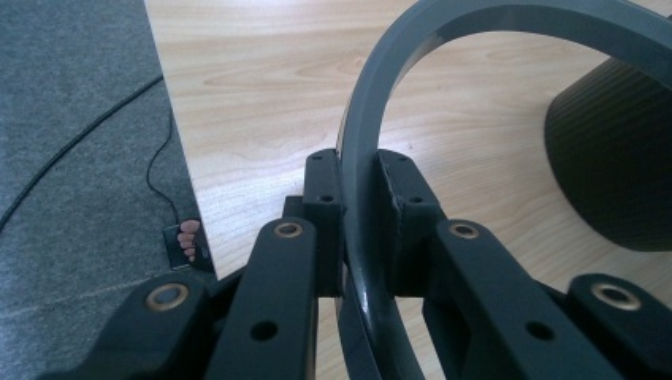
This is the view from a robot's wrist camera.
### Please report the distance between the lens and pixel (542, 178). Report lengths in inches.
approximately 13 in

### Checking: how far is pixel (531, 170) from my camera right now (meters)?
approximately 0.34 m

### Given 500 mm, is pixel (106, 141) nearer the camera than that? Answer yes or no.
no

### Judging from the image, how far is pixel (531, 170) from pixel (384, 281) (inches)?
approximately 12 in

